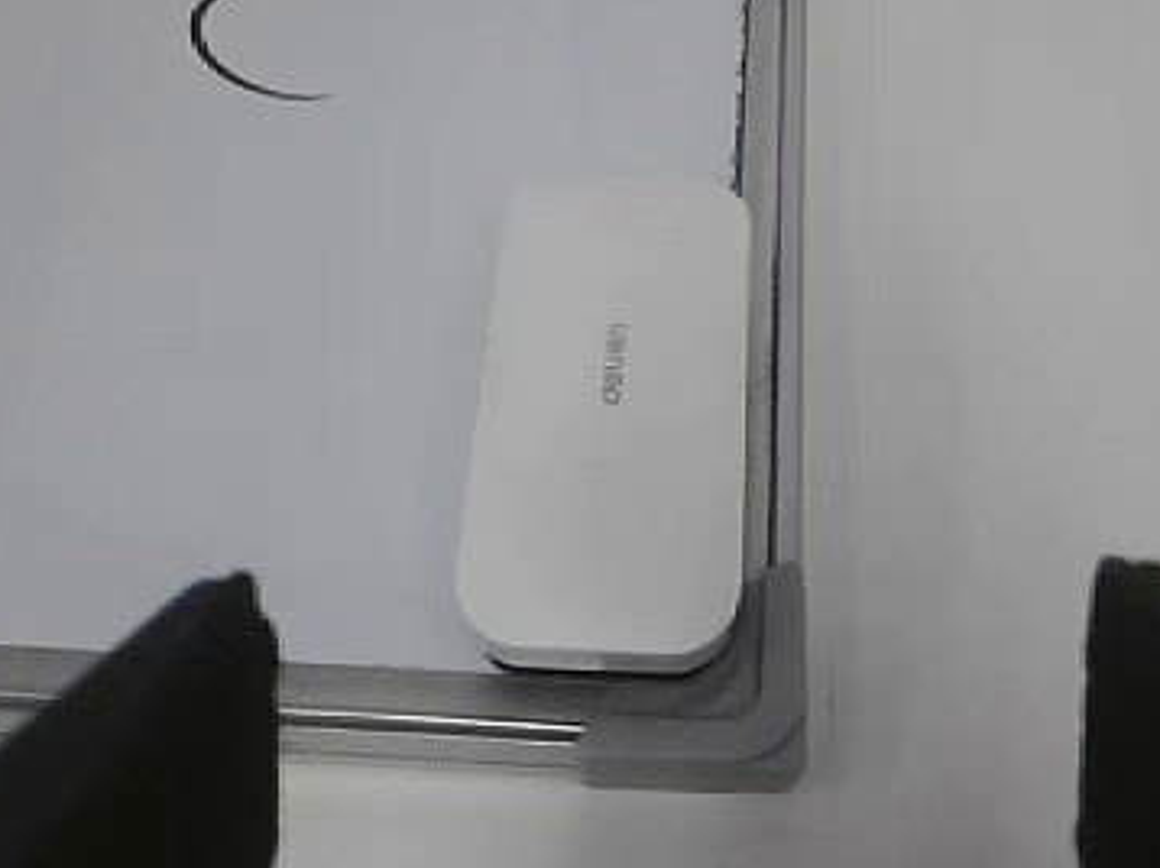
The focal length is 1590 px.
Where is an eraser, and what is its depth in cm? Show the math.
Pixel: (607, 422)
Edges: (473, 421), (745, 431)
Size in the image = sqrt((745 - 473)^2 + (431 - 421)^2) = 272 px
Real size ≈ 6.1 cm
Depth = focal length * real size / size in the image = 1590 * 6.1 / 272 = 35.7 cm
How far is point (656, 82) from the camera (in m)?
0.46
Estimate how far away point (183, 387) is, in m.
0.39
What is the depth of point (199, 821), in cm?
10.1
